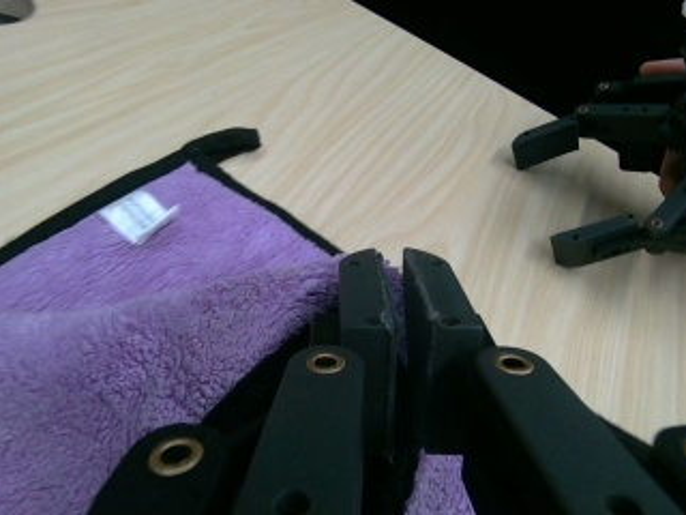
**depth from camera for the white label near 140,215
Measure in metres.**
0.186 m

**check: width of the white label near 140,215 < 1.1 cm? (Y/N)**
N

